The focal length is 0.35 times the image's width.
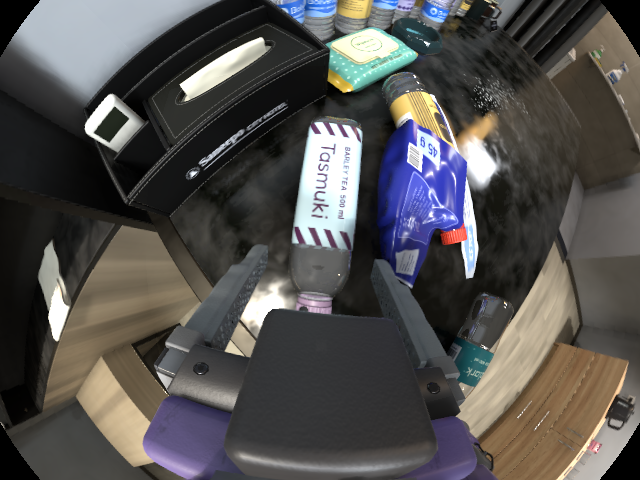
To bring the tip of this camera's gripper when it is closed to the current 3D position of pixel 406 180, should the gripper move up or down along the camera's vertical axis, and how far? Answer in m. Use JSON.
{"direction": "up", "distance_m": 0.076}

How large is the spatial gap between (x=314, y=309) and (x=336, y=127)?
0.591ft

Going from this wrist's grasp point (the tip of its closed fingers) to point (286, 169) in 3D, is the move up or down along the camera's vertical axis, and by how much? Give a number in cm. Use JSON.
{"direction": "up", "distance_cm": 10.3}

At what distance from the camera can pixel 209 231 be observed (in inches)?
9.86

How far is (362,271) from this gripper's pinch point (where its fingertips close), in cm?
9.9

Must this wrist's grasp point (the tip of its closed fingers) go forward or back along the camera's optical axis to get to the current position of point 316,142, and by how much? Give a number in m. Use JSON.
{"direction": "forward", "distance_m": 0.036}

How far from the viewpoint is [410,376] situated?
0.033 meters

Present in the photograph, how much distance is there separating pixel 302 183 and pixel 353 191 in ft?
0.158

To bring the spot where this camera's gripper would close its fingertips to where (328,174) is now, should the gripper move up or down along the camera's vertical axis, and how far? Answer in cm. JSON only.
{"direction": "up", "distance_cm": 7.8}

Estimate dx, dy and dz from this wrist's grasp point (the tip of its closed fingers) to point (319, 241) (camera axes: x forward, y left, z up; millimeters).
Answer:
(26, 1, 16)

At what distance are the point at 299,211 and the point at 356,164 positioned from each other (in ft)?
0.235

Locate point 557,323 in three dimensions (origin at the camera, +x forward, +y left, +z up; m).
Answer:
(1.000, -2.019, -0.710)

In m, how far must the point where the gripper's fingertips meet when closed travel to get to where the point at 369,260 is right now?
0.103

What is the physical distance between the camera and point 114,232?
210mm

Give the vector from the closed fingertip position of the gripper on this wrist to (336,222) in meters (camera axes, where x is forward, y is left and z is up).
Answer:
(0.028, -0.014, 0.033)

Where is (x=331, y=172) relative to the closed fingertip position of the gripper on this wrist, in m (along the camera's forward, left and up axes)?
(0.032, -0.010, 0.080)

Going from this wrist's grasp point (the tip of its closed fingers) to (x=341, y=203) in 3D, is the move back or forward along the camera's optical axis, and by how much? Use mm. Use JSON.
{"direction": "forward", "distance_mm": 30}

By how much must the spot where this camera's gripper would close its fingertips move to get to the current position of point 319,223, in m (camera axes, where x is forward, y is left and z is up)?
(0.028, 0.001, 0.032)

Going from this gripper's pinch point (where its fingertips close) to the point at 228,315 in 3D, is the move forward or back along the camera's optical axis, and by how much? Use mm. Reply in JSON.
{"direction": "back", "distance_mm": 79}

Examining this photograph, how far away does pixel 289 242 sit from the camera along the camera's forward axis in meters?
0.252
